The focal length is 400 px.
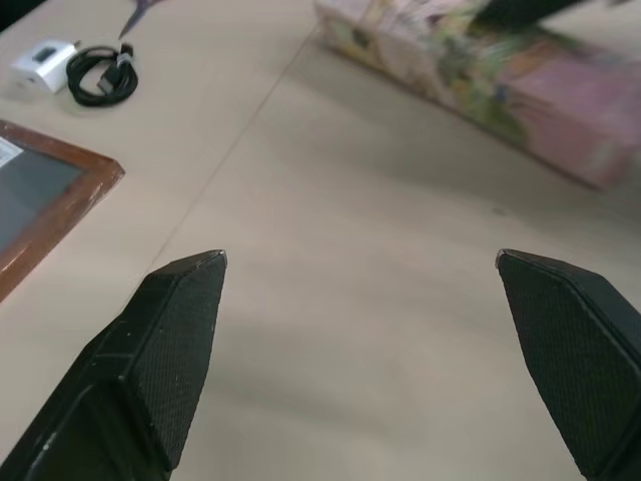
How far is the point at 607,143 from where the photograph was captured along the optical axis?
0.23m

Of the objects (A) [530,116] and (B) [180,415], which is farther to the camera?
(A) [530,116]

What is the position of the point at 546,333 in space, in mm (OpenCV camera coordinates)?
(45, 19, 78)

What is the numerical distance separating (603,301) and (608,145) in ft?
0.69

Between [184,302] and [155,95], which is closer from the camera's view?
[184,302]

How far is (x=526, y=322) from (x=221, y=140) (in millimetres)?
278

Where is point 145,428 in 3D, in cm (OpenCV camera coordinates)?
(-2.8, 2.9, 6.1)

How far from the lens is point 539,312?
0.08m

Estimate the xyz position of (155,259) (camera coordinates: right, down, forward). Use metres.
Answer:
(-0.109, 0.012, 0.258)

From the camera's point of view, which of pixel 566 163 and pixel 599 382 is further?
pixel 566 163

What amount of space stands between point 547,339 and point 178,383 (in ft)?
0.23

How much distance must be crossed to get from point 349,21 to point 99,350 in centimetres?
34.2

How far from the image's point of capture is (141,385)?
0.06 meters

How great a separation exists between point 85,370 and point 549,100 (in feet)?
0.89

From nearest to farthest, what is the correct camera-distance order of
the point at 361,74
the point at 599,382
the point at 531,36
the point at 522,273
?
the point at 599,382
the point at 522,273
the point at 531,36
the point at 361,74

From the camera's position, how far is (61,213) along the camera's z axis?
0.28 m

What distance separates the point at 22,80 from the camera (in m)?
0.41

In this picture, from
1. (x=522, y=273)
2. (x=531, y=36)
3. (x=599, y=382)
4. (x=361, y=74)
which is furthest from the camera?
(x=361, y=74)

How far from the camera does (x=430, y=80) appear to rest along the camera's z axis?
11.98 inches

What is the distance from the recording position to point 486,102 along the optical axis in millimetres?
275

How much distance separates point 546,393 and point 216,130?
30.3 centimetres

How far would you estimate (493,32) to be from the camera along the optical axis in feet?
0.84

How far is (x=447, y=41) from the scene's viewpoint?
0.27 m
